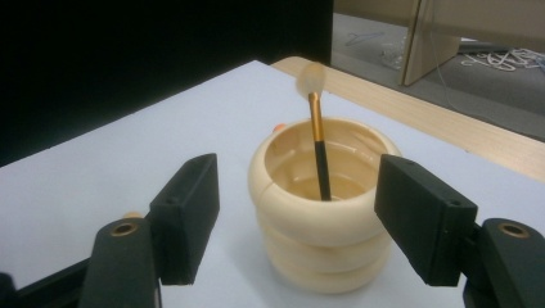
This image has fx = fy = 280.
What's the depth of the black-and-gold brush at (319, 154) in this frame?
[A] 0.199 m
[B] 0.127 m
[A] 0.199 m
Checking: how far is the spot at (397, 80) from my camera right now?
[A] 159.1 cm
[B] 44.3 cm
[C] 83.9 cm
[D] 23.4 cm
[A] 159.1 cm
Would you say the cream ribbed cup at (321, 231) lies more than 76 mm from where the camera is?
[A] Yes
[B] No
[A] Yes
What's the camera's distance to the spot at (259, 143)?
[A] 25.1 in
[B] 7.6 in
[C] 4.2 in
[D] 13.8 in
[D] 13.8 in
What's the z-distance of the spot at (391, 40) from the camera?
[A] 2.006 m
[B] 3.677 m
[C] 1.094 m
[A] 2.006 m
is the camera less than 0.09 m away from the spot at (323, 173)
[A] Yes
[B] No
[B] No
